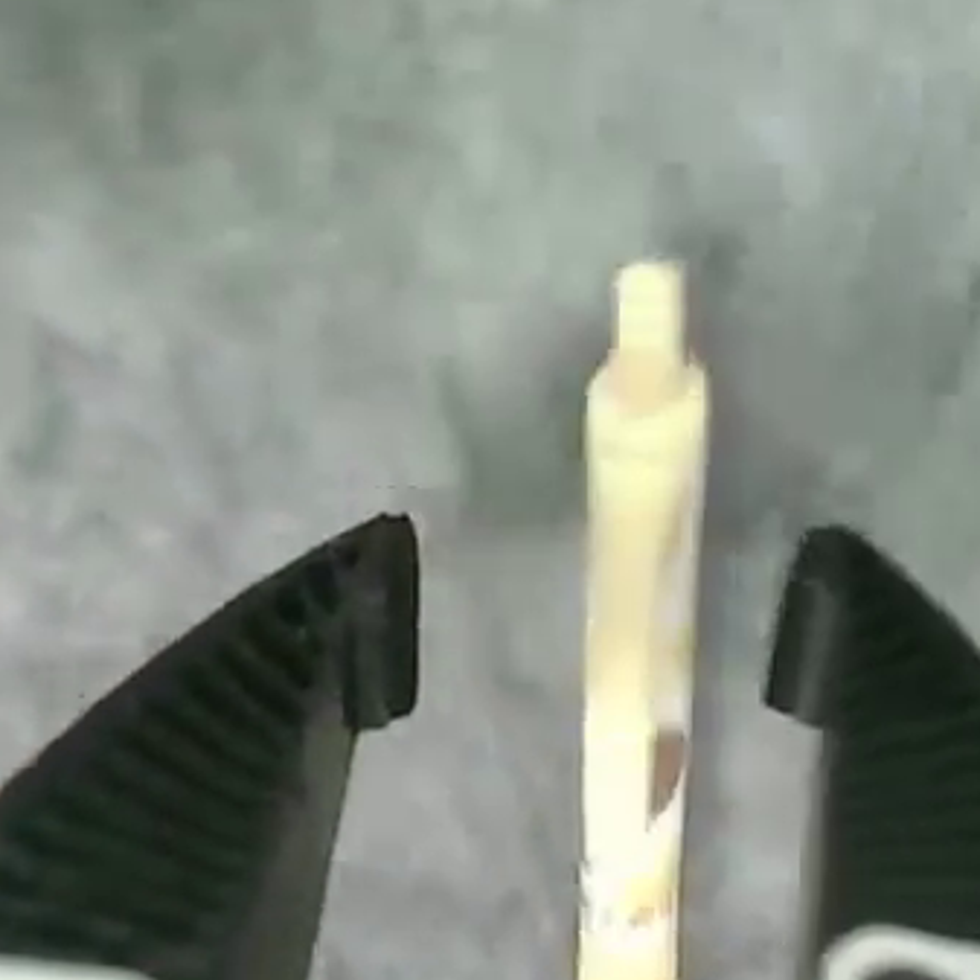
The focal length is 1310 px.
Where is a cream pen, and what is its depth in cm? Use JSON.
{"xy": [641, 440], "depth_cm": 11.4}
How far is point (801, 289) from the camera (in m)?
0.117
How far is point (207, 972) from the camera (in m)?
0.076
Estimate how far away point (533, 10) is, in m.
0.107
